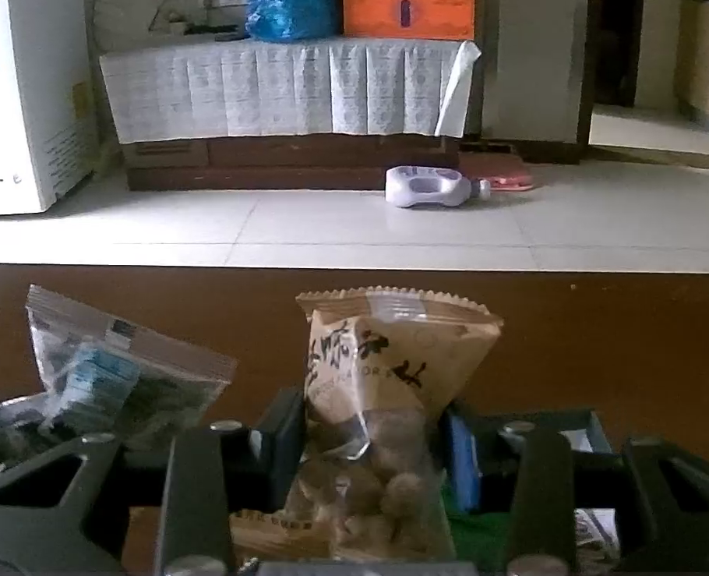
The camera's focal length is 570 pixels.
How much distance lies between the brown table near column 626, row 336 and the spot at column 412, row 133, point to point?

Estimated: 1.49 meters.

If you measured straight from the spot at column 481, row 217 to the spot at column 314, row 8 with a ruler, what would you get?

Approximately 0.83 meters.

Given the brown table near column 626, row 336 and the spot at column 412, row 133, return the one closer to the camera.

The brown table near column 626, row 336 is the nearer one.

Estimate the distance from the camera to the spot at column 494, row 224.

The camera is 1.71 meters from the spot at column 494, row 224.

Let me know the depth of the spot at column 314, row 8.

Around 1.64 meters.

